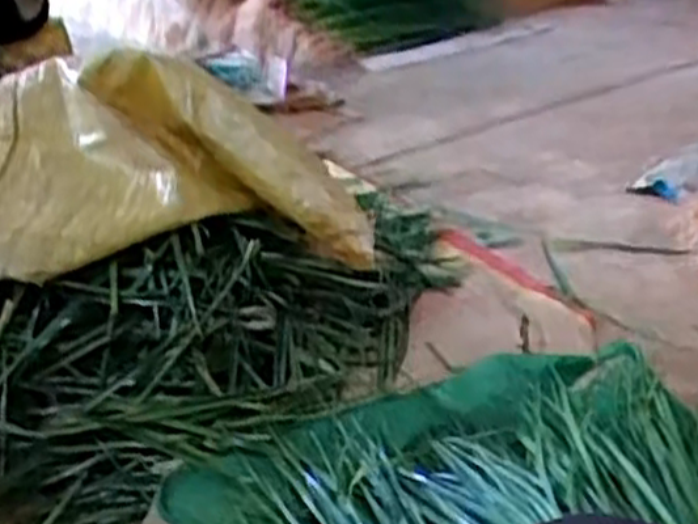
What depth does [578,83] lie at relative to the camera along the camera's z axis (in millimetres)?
2249

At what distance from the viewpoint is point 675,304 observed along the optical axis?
1.246 m

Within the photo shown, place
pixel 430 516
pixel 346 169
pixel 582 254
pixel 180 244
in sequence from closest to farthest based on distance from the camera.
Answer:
pixel 430 516
pixel 180 244
pixel 582 254
pixel 346 169

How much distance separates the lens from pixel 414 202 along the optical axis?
1550 millimetres

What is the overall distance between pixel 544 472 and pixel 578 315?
373mm

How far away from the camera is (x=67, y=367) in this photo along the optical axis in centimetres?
102.8

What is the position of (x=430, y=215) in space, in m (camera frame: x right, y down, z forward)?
(0.123, -0.070, 1.462)

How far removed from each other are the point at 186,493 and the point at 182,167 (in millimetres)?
366

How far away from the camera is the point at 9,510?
962 millimetres

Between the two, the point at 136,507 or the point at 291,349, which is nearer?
the point at 136,507

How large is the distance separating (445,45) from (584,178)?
398mm

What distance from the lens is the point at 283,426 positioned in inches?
39.22

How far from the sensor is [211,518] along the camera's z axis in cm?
92.2

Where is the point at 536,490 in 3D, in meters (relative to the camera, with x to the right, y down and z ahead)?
(0.166, 0.202, 0.860)

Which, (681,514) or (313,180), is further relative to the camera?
(313,180)

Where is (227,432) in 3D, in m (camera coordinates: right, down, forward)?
(-0.125, 0.175, 0.983)

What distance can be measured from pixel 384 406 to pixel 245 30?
51.71 inches

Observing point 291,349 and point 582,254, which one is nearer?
point 291,349

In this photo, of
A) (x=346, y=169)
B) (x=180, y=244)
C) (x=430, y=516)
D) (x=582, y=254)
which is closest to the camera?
(x=430, y=516)

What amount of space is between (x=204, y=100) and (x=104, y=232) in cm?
18.6

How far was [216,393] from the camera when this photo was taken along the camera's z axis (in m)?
1.022

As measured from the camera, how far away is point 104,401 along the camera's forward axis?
99.6 cm

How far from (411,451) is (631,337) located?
36.6cm
